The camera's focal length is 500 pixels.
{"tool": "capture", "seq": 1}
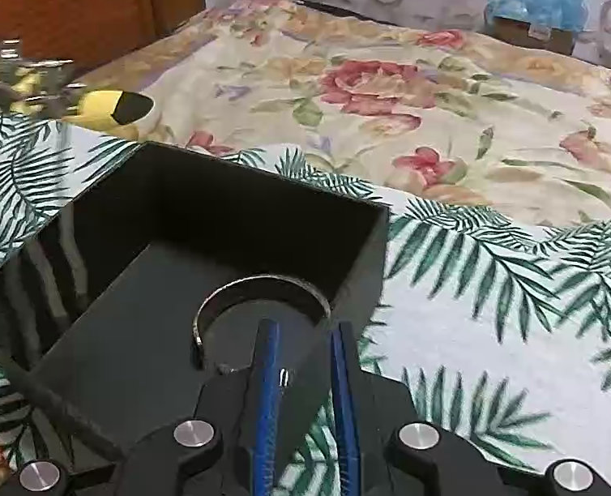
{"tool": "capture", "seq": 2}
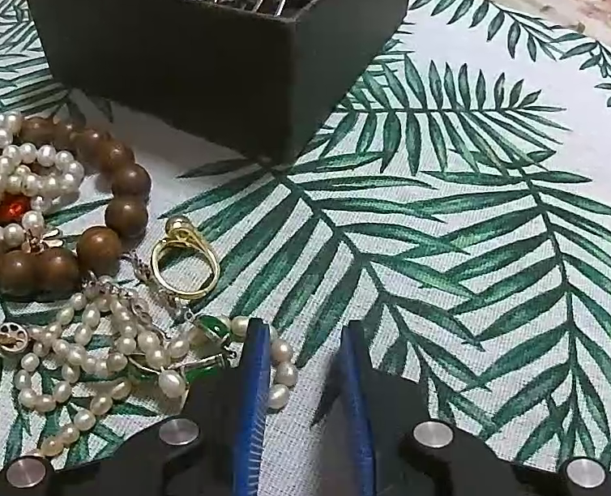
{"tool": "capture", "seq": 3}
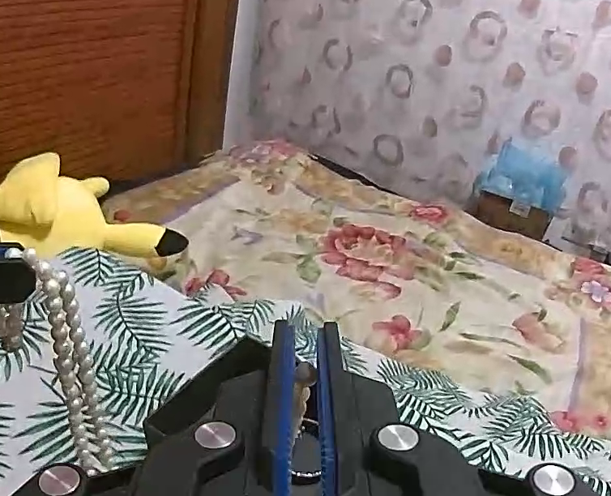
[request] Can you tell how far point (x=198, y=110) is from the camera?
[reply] 1.539m
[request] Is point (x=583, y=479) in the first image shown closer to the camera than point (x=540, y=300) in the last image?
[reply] yes
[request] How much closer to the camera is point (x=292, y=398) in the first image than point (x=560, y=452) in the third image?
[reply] 0.381m
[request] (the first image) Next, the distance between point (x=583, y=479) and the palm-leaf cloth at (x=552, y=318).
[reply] 0.169m
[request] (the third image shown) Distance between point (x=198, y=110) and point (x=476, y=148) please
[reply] 1.192m
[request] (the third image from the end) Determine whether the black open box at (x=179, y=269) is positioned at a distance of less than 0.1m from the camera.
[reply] no
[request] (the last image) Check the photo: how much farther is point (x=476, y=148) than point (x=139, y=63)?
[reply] 0.792m
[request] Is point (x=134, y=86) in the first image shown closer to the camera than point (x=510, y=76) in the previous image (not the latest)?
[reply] no
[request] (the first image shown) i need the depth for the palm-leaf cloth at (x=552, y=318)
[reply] 0.217m
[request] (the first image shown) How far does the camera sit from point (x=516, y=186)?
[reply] 0.747m
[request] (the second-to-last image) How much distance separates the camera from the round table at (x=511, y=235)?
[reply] 0.156m
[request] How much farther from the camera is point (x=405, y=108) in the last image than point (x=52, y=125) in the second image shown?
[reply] 1.941m
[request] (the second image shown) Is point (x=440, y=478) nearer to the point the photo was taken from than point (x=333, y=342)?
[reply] yes
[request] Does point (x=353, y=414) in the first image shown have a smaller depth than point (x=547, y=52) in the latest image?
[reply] yes
